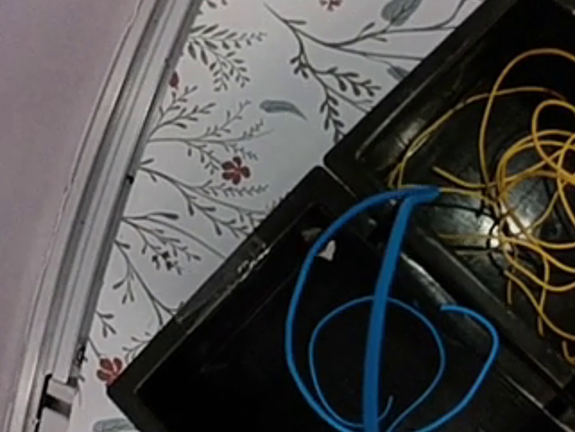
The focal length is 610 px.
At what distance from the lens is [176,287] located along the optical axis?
30.4cm

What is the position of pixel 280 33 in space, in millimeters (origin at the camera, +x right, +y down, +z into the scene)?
(-5, -96, 312)

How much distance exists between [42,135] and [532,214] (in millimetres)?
270

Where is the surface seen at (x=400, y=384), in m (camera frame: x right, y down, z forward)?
(0.052, 0.080, 0.278)

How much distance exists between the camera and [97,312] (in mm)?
312

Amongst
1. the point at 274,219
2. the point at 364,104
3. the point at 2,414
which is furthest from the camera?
the point at 2,414

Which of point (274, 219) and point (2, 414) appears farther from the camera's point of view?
point (2, 414)

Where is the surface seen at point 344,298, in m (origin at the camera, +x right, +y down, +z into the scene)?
(0.027, 0.039, 0.287)

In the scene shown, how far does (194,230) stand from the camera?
30.6cm

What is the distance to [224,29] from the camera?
31.8cm

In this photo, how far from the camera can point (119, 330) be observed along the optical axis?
308 millimetres

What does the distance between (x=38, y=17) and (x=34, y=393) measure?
213mm

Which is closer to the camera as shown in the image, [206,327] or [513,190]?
[206,327]

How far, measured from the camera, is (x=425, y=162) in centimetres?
28.5

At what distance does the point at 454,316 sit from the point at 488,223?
0.269 ft

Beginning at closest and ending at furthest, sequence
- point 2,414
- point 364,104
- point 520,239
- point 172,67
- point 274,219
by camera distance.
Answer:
1. point 274,219
2. point 520,239
3. point 364,104
4. point 172,67
5. point 2,414

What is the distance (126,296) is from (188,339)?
0.098 m

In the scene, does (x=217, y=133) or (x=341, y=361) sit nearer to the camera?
(x=341, y=361)

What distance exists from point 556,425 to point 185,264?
0.190 metres

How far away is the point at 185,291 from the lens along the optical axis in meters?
0.303

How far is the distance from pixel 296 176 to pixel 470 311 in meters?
0.124

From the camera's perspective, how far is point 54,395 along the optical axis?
329 mm

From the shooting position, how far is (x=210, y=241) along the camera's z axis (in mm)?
304
